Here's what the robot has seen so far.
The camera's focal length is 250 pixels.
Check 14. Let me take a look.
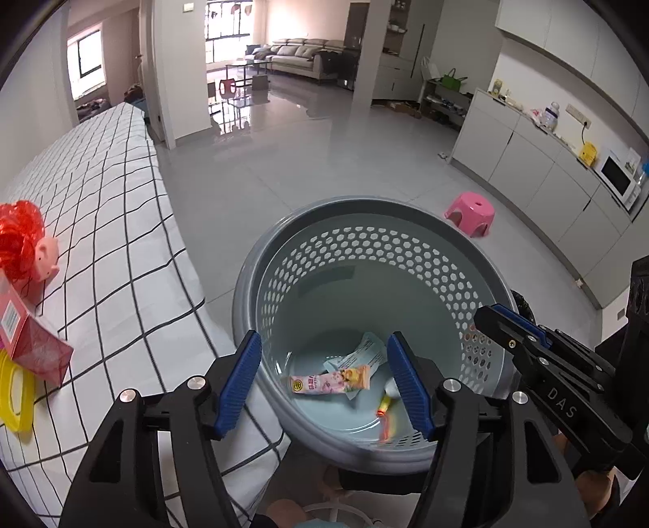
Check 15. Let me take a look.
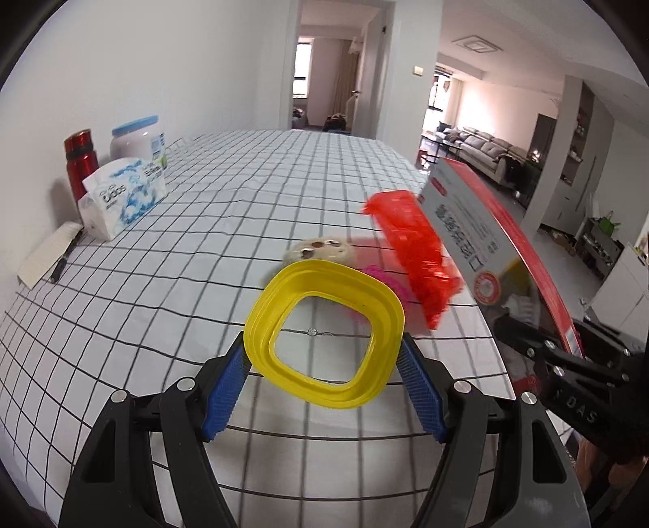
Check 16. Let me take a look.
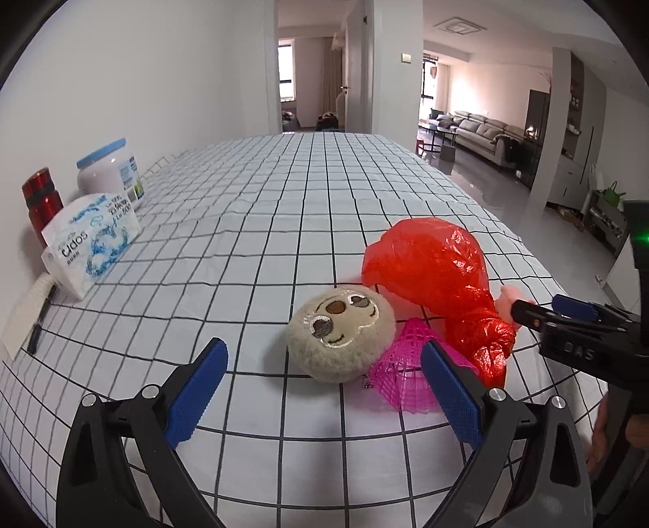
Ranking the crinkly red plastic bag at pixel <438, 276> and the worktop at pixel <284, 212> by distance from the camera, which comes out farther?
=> worktop
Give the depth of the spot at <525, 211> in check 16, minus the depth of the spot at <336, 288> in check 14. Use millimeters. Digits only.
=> 1806
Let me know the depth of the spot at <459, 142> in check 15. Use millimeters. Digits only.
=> 4551
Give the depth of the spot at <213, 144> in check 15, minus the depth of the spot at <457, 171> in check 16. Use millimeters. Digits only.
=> -2252
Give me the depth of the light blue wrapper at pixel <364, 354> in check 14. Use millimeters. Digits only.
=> 375
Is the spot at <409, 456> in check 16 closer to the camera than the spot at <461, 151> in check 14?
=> yes
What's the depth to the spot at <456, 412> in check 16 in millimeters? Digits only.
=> 70
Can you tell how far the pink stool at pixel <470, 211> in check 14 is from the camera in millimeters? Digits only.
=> 1275
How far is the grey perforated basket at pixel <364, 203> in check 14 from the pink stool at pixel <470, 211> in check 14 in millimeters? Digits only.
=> 1340
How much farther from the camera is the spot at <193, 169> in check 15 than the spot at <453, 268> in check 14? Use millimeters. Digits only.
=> 247
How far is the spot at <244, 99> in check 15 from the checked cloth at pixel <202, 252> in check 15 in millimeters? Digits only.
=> 1668
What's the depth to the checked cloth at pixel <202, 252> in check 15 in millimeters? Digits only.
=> 282
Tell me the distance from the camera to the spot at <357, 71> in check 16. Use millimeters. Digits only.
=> 1817
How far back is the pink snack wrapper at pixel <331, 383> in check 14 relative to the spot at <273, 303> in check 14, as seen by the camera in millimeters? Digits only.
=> 87
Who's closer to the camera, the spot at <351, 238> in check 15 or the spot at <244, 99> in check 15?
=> spot at <351, 238> in check 15
